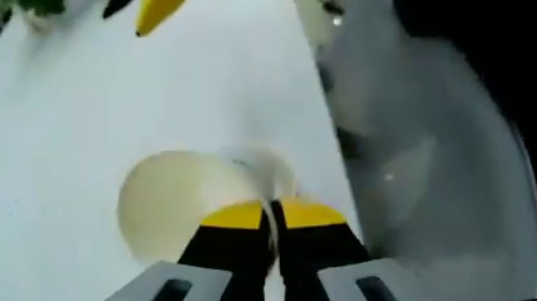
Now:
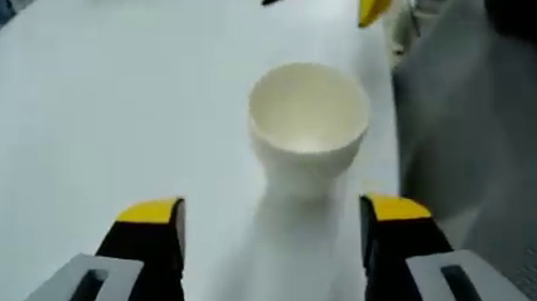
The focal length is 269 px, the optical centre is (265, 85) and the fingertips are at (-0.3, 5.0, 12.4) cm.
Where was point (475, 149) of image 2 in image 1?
[403, 132]
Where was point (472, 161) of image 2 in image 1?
[402, 143]
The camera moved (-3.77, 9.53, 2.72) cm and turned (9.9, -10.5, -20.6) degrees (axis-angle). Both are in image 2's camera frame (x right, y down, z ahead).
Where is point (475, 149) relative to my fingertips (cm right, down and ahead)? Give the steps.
In image 1: (403, 132)
Lens distortion: large, but it has little effect on this depth
Corrected for the turn = (403, 132) rotated by (-9.9, 10.5, 20.6) degrees = (443, 255)
Parallax in y = 255 - 149 = 106 px
Pixels from centre = 255 - 85 = 170 px
Depth = (focal length · move down - pixels from centre · move ahead) / parallax = (269 · 9.53 - 170 · 2.72) / 106 = (2563.57 - 462.4) / 106 = 2101.17 / 106 = 19.8 cm
Right of the camera ≈ 20.6 cm
Down from the camera ≈ 6.3 cm
From the fingertips = (right, down, depth) - fingertips = (20.6, 6.3, 19.8) - (-0.3, 5.0, 12.4) = (20.9, 1.3, 7.4) cm
Would closing now pinch that exact spot? no
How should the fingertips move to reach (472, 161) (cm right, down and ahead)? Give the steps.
In image 1: (402, 143)
Lens distortion: large, but it has little effect on this depth
Corrected for the turn = (402, 143) rotated by (-9.9, 10.5, 20.6) degrees = (438, 268)
Parallax in y = 268 - 161 = 107 px
Pixels from centre = 268 - 85 = 183 px
Depth = (focal length · move down - pixels from centre · move ahead) / parallax = (269 · 9.53 - 183 · 2.72) / 107 = (2563.57 - 497.76) / 107 = 2065.81 / 107 = 19.3 cm
Right of the camera ≈ 19.8 cm
Down from the camera ≈ 7.4 cm
From the fingertips = (right, down, depth) - fingertips = (19.8, 7.4, 19.3) - (-0.3, 5.0, 12.4) = (20.1, 2.4, 6.9) cm
Would closing now pinch that exact spot? no
